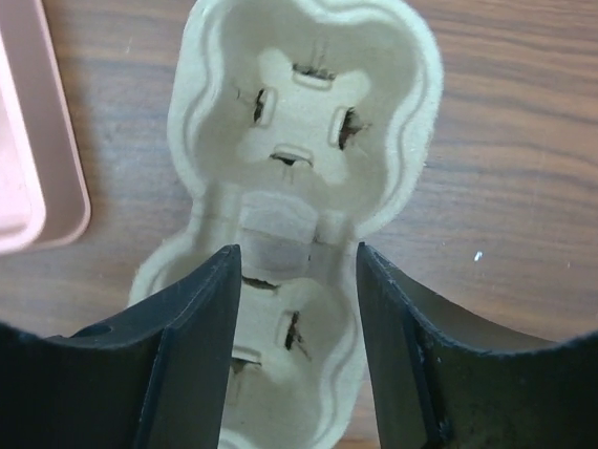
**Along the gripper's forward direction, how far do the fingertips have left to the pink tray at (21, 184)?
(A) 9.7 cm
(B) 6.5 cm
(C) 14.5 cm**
B

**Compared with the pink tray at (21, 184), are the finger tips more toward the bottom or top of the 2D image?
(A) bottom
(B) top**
A

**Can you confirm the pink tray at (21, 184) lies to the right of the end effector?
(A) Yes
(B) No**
B

